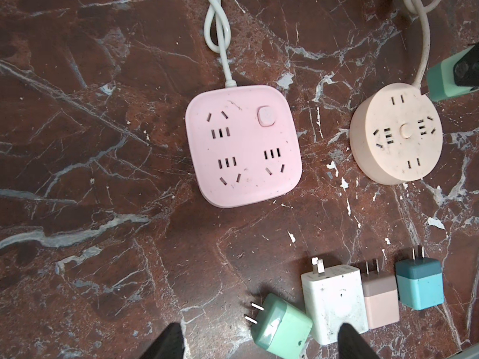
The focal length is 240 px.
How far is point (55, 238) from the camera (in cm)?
20.0
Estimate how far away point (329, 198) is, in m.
0.26
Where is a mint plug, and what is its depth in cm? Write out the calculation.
Position in the image: (283, 331)
Edges: (256, 315), (306, 339)
Span in the image = sqrt((306 - 256)^2 + (339 - 315)^2) = 55 px
Real span ≈ 5.0 cm
Depth = focal length * real span / span in the image = 240 * 5.0 / 55 = 21.8 cm
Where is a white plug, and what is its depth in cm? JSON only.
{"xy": [334, 304], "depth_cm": 22.1}
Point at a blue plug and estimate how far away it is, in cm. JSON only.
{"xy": [419, 286], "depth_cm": 25.1}
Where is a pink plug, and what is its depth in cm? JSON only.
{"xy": [381, 304], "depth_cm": 23.9}
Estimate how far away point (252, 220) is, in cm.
24.0
